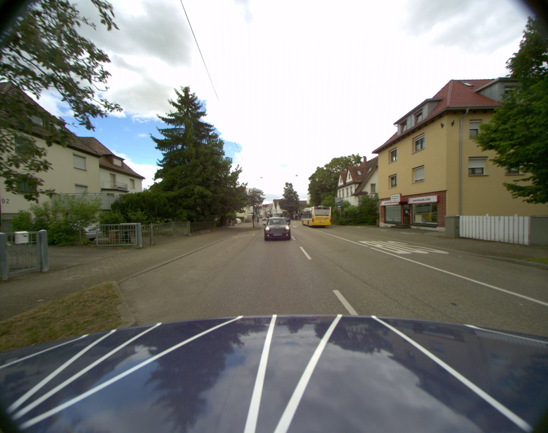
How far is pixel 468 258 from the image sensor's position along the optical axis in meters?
7.26

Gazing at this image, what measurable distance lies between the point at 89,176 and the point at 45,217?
11.3 metres

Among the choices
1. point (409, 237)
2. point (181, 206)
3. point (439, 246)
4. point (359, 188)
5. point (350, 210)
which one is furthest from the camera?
point (359, 188)

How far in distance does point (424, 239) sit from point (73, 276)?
16.4 metres

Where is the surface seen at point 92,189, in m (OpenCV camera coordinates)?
(-17.93, -2.85, 18.88)

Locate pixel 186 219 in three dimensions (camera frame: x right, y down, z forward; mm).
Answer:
(-8738, 92, 19006)

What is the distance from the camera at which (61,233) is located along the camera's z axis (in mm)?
9833

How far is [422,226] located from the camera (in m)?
17.2

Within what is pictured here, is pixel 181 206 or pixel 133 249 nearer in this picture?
pixel 133 249

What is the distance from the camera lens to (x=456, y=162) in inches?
569

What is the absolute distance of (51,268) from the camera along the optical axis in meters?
6.68

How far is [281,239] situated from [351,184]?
23.6 m

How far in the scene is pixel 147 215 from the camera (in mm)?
17061

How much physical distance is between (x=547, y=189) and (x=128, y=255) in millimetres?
17293

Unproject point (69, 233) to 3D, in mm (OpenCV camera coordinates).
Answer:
(-10592, 753, 9905)

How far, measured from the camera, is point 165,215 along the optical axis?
728 inches

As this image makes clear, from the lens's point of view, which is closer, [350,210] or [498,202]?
[498,202]

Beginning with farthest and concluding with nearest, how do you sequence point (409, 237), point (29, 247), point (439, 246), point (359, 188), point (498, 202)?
1. point (359, 188)
2. point (498, 202)
3. point (409, 237)
4. point (439, 246)
5. point (29, 247)

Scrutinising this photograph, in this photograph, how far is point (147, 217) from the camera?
56.1 ft

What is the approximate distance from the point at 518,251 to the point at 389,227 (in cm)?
1443

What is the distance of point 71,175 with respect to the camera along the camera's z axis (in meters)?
16.8

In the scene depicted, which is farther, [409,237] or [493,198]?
[493,198]

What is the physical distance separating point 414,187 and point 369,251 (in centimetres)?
1325
